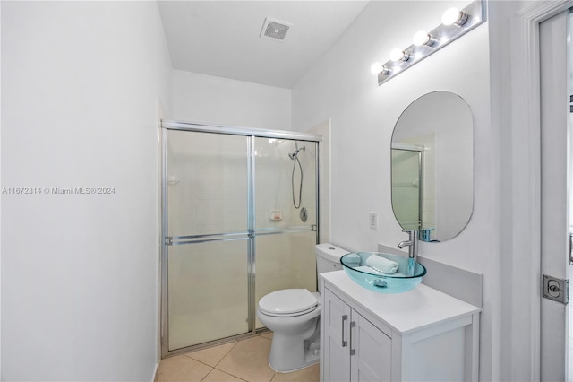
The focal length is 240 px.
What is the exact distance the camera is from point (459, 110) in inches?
42.8

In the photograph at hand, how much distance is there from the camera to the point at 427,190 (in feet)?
4.15

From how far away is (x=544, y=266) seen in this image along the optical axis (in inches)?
36.5

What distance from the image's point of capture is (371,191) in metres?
1.60

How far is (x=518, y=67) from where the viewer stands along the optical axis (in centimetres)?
95

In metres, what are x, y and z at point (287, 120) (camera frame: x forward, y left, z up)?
(2.97, -0.02, 0.88)

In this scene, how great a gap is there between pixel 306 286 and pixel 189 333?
3.61 feet

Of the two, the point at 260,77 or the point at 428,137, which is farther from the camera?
the point at 260,77

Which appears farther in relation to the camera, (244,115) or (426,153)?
(244,115)

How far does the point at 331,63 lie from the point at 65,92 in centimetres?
192

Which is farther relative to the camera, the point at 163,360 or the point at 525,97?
the point at 163,360

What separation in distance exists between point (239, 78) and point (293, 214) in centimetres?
164

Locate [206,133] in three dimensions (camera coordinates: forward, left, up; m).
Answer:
(2.00, 0.68, 0.49)

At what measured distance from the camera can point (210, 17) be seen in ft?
5.71

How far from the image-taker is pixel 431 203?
1.24 m

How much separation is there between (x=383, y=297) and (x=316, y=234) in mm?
1232

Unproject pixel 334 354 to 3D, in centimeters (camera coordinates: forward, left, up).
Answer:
(125, -25, -87)

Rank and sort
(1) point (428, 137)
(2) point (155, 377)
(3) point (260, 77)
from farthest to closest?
(3) point (260, 77) → (2) point (155, 377) → (1) point (428, 137)

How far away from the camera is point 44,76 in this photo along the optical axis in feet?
1.91

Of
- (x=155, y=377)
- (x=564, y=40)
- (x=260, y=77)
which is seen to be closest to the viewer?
(x=564, y=40)

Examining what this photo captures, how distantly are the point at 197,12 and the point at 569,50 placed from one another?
2.01 metres

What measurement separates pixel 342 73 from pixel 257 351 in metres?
2.34

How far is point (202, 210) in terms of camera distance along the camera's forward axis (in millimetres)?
2016
